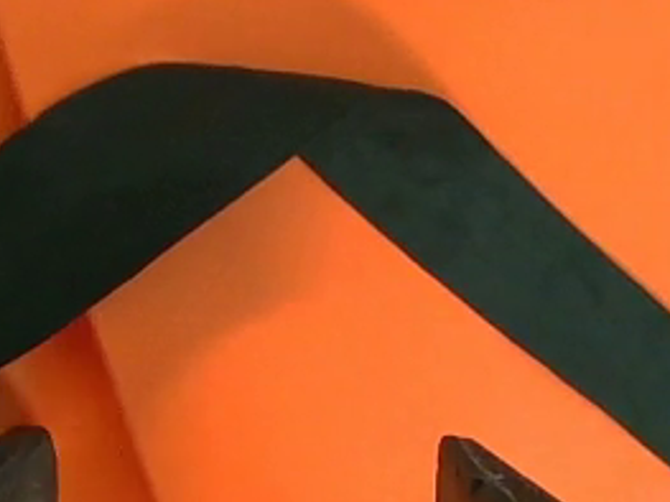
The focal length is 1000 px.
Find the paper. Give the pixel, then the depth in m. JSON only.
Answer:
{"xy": [577, 19], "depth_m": 0.207}

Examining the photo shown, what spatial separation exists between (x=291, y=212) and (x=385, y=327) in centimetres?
3.1

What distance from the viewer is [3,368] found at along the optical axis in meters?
0.15

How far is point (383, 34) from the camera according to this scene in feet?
0.59

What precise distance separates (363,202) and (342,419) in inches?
1.59

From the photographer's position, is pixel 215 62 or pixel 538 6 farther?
pixel 538 6

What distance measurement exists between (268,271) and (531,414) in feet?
0.26

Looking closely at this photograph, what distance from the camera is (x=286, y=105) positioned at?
0.518ft

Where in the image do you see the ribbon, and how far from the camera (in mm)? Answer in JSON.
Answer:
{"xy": [194, 172], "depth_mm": 151}

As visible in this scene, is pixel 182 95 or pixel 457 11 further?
pixel 457 11

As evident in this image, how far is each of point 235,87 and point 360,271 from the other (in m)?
0.04

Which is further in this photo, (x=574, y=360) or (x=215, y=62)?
(x=574, y=360)

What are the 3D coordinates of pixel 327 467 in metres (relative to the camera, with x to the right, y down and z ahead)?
(-0.002, 0.041, 0.185)

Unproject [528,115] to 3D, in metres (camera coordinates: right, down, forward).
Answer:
(0.038, -0.026, 0.204)

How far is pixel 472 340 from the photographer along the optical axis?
203mm

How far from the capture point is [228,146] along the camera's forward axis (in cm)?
15.3

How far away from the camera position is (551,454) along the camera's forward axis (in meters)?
0.23

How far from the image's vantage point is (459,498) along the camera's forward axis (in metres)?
0.13

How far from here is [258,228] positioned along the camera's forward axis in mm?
169
